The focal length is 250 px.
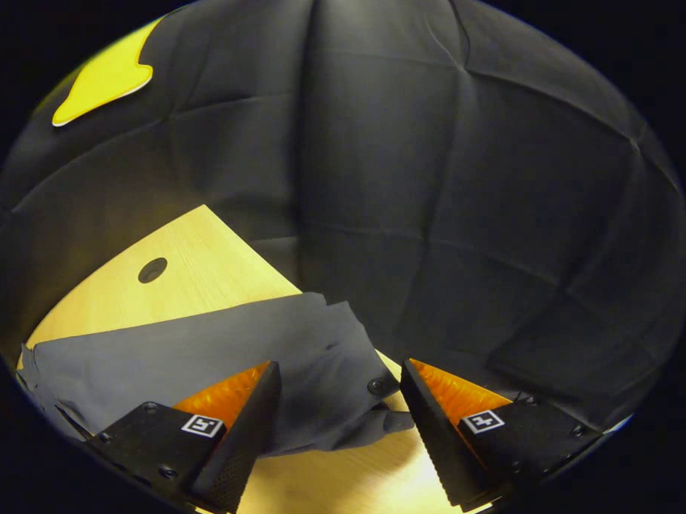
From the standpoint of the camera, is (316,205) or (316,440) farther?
(316,205)

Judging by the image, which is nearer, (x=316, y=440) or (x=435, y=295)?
(x=316, y=440)

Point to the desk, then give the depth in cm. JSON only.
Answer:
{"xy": [205, 276], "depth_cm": 24.3}

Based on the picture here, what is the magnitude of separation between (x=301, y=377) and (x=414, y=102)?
40.7 cm

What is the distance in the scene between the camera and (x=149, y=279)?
24.6 centimetres

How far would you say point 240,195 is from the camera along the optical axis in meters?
0.440

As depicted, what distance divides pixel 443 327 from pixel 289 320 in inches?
17.74

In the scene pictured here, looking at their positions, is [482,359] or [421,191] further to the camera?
[482,359]

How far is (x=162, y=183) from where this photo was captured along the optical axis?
1.067ft

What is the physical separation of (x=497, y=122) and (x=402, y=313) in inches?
19.07

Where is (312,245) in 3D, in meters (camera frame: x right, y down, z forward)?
(-0.066, -0.028, 0.512)

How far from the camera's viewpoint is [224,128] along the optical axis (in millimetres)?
342

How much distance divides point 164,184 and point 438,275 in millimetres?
561

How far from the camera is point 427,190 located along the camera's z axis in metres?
0.364

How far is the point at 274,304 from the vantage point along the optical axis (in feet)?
0.669

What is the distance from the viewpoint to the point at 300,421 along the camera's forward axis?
0.396ft

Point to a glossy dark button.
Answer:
(377, 385)

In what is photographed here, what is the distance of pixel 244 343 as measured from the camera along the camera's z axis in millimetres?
174

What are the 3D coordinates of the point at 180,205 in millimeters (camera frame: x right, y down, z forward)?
(-319, -118, 386)
